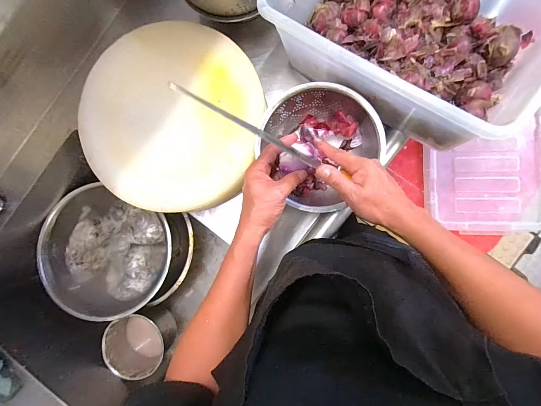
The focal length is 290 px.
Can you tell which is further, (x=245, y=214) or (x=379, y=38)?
(x=379, y=38)

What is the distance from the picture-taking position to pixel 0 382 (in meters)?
0.60

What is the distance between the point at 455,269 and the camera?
33.3 cm

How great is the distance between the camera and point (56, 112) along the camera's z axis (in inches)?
24.69

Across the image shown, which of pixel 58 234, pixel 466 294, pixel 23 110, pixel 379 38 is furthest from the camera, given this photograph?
pixel 58 234

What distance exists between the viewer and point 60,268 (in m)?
0.76

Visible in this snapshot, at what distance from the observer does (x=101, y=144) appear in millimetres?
546

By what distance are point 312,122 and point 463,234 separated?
0.56m

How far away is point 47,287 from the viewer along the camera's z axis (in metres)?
0.72

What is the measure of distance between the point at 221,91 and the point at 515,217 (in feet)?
2.67

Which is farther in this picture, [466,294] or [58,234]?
[58,234]

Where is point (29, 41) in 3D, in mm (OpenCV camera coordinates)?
(-448, -299, 530)

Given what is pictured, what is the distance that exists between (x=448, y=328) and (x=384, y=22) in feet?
1.75

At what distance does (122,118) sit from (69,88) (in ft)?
0.64

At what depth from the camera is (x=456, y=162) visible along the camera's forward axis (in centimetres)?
78.9

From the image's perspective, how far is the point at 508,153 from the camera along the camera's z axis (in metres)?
0.77

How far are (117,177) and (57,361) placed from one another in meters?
0.49

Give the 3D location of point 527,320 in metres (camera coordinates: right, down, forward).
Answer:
(0.266, 0.121, 0.296)

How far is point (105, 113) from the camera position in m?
0.55

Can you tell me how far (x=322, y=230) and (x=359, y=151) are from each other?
17.4 centimetres

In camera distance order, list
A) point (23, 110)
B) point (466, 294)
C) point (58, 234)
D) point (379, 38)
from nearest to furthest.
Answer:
point (466, 294) → point (379, 38) → point (23, 110) → point (58, 234)

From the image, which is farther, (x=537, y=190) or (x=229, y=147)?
(x=537, y=190)

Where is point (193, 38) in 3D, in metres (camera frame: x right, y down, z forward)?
(-0.147, -0.313, 0.543)
